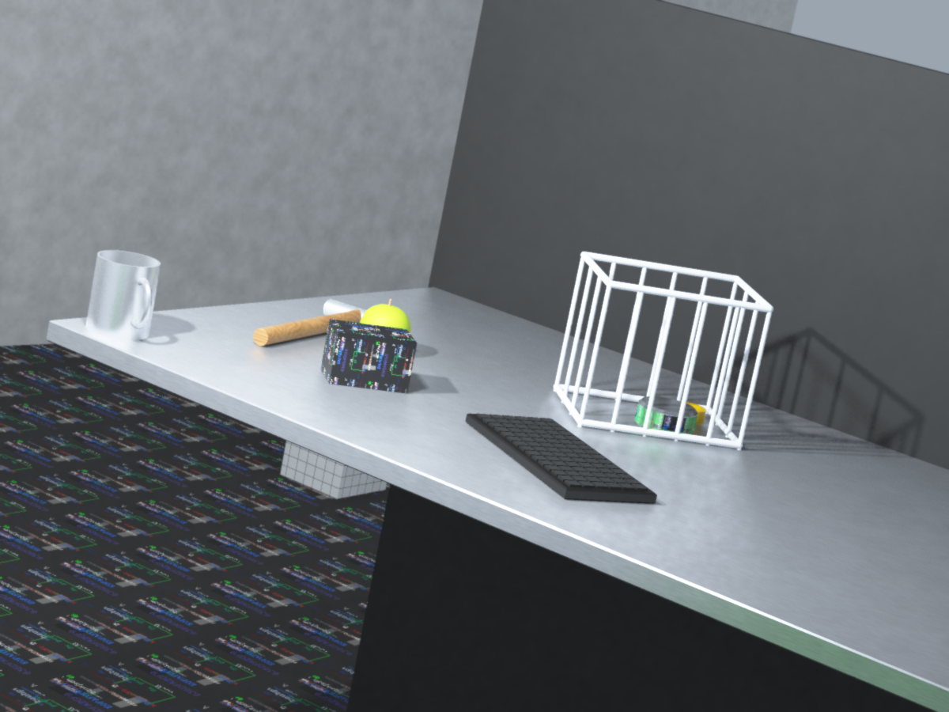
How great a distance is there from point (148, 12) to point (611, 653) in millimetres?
2979

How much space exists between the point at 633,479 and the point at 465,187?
1.029m

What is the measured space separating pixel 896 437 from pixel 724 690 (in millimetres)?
503

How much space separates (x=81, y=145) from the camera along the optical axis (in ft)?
20.791

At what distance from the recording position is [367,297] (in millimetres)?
3915

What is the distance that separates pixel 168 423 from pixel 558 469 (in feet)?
9.789

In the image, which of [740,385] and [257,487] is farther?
[257,487]

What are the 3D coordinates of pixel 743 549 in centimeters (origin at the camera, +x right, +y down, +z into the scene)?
(32.4, 23.3, 297.8)

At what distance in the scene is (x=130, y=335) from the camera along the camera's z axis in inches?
132.92

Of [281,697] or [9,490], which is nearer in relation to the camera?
[281,697]

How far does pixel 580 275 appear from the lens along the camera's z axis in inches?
138.50

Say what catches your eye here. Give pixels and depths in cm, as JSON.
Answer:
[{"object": "can", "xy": [666, 414], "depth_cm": 342.5}, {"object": "keyboard", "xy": [560, 459], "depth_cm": 315.0}]

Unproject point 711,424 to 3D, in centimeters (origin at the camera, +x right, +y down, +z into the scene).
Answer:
(32.8, 9.5, 341.9)

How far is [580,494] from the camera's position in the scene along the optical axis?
3042mm

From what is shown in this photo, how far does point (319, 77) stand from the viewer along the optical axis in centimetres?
685.9

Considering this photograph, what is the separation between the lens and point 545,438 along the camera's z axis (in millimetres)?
3231

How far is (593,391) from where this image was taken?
11.699 ft

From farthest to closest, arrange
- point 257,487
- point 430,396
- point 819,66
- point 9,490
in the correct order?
point 257,487 > point 9,490 > point 819,66 > point 430,396
